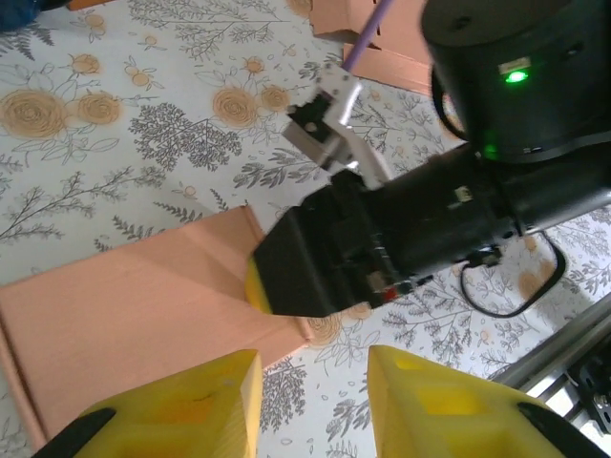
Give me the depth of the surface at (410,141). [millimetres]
402 millimetres.
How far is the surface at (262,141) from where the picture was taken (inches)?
12.8 inches.
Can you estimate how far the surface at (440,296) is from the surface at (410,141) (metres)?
0.167 metres.
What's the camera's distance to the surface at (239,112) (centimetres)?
32.6 centimetres.
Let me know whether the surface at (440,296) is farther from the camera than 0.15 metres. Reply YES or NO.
YES.
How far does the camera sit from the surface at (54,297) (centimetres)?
19.7 centimetres.
